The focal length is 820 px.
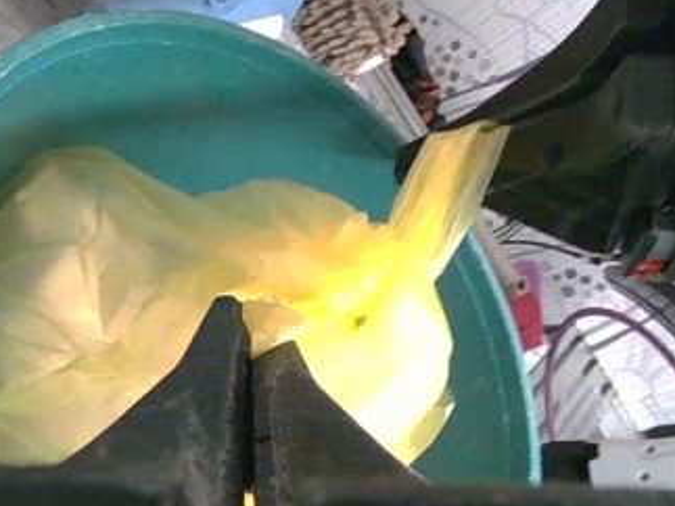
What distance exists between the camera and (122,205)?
0.285 metres

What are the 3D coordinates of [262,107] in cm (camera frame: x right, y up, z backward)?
(-3.0, 5.8, -32.2)

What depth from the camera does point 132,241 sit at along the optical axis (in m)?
0.271

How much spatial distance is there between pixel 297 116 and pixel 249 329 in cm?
20.9

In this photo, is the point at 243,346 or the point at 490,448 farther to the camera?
the point at 490,448

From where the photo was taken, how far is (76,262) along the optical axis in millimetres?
265

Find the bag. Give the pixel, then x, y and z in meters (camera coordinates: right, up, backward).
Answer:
(74, 291), at (-0.086, -0.013, -0.257)

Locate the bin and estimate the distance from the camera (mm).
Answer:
[115,70], 277 mm

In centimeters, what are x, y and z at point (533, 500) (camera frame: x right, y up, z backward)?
(0.8, -1.0, -3.5)

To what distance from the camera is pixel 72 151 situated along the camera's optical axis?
0.286 metres

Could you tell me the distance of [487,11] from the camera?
0.861 metres

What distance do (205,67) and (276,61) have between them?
27mm

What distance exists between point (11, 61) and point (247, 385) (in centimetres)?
16.4

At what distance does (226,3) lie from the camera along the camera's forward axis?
634 mm

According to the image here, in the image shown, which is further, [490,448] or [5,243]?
[490,448]

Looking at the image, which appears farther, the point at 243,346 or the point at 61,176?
the point at 61,176

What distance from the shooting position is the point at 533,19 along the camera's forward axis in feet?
2.747

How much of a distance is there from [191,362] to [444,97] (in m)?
0.847

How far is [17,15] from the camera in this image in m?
0.573
